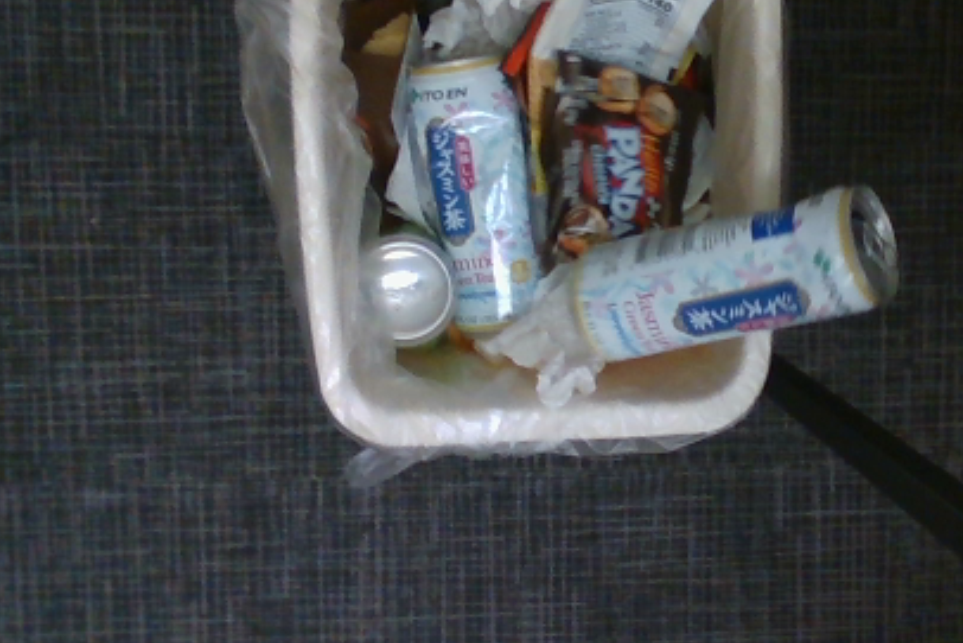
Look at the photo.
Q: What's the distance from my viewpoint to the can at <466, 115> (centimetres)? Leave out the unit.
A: 73.9
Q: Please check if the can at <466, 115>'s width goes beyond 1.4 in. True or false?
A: true
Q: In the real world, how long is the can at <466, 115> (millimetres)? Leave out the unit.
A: 138
